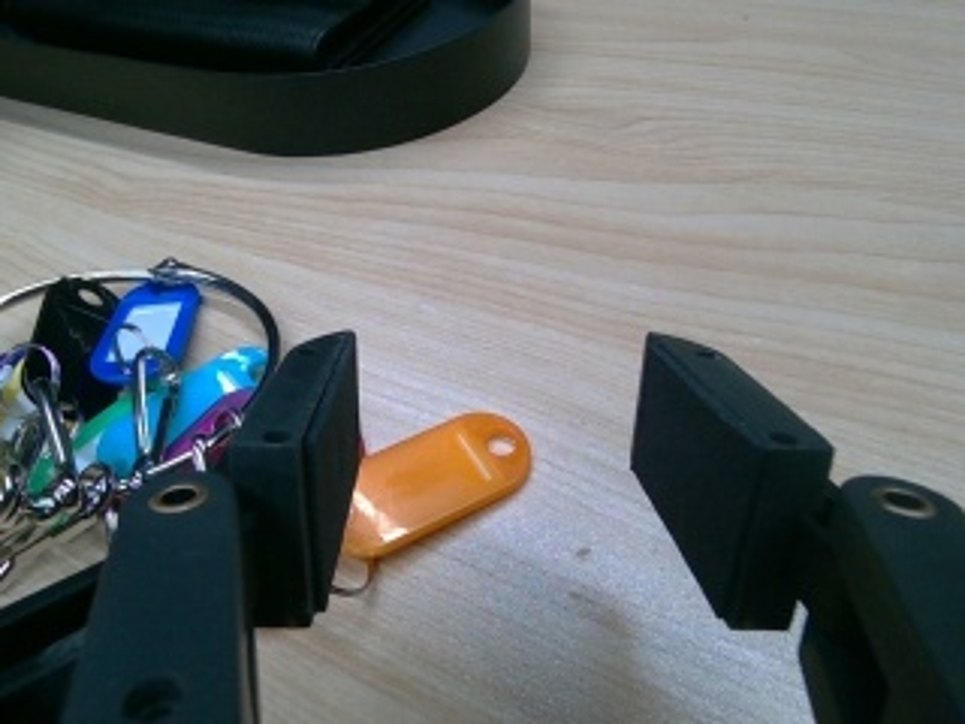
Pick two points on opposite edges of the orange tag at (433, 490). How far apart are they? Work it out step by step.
True span ≈ 2.2 cm
Endpoints: (407, 438), (452, 527)
Span in the image = √((452 - 407)² + (527 - 438)²) = 100 px
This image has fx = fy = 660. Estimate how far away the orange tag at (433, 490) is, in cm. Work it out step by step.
Depth = focal length · true span / span in the image = 660 · 2.2 / 100 = 14.5 cm
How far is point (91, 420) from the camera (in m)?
0.155
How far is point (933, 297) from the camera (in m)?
0.164
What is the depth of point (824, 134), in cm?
21.5
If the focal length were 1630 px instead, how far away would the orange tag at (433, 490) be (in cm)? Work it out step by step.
Depth = focal length · true span / span in the image = 1630 · 2.2 / 100 = 35.9 cm
